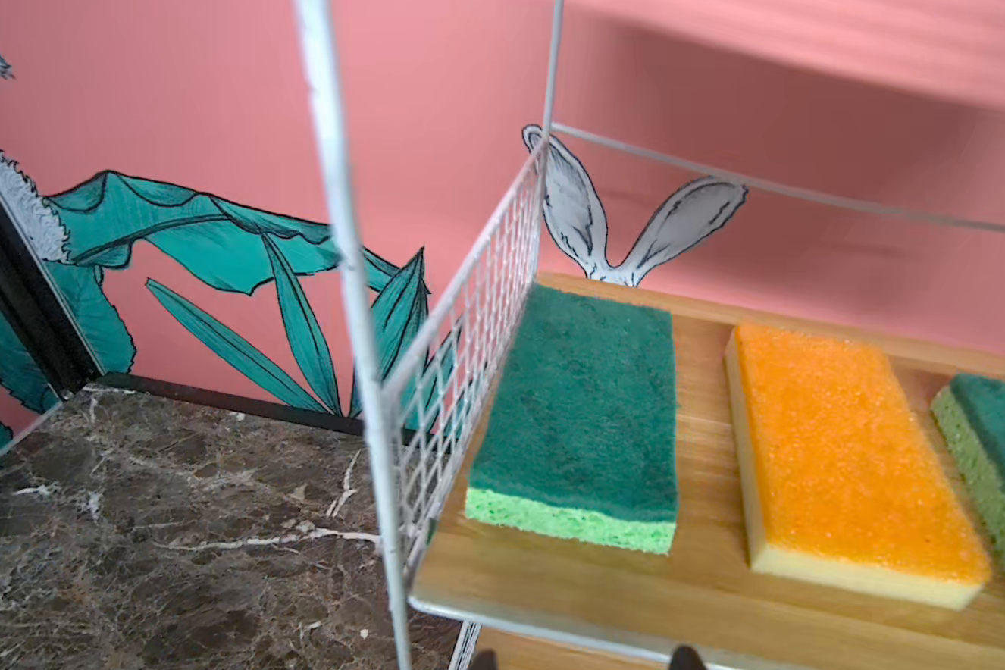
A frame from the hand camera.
Shifting the shelved orange sponge at pixel <854, 514> which way, right or left in the camera view, would widen the horizontal gap between it and the shelved green sponge at pixel <571, 472>?
right
Claim one: the shelved orange sponge at pixel <854, 514> sits left of the shelved green sponge at pixel <571, 472>. Claim two: the shelved orange sponge at pixel <854, 514> sits right of the shelved green sponge at pixel <571, 472>. Which claim is true, the second claim or the first claim?
the second claim
